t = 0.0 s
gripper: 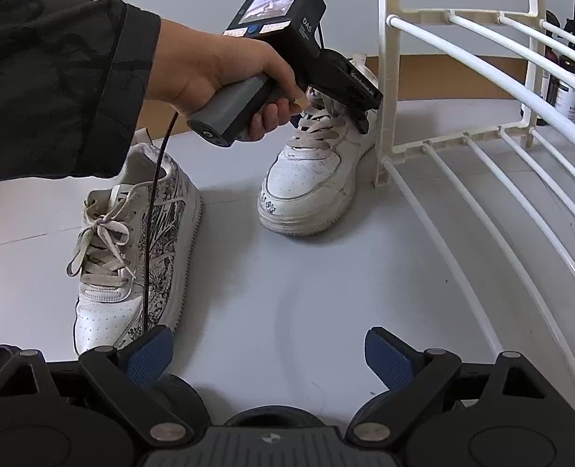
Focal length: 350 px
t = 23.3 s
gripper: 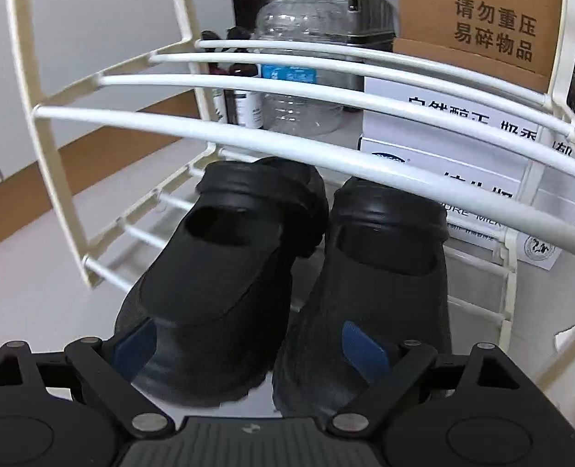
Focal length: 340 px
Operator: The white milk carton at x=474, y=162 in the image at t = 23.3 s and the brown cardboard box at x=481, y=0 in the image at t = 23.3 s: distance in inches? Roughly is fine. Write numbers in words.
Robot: Ten inches.
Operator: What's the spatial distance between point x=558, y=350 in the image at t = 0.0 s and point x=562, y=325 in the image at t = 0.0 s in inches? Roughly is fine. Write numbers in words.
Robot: One inch.
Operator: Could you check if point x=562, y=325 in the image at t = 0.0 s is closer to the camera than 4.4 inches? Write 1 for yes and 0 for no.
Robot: 0
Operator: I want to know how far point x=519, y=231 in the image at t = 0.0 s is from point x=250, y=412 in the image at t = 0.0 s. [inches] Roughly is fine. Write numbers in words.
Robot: Thirteen inches.
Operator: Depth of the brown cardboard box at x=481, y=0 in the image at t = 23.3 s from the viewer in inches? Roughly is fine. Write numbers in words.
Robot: Thirteen inches.
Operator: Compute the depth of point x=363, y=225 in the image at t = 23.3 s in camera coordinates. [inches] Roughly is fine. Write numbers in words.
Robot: Eight inches.
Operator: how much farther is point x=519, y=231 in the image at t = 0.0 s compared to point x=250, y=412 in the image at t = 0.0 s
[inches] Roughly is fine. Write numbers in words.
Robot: Five inches.
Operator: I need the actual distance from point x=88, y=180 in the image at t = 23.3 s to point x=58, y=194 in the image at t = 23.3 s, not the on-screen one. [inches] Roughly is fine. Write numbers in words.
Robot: Ten inches.
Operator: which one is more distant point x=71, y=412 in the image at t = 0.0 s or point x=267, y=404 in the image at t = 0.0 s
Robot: Point x=267, y=404 in the image at t = 0.0 s.
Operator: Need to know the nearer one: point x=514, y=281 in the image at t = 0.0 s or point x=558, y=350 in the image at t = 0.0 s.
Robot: Point x=558, y=350 in the image at t = 0.0 s.
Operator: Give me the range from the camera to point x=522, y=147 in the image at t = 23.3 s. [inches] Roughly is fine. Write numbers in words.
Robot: Six inches.
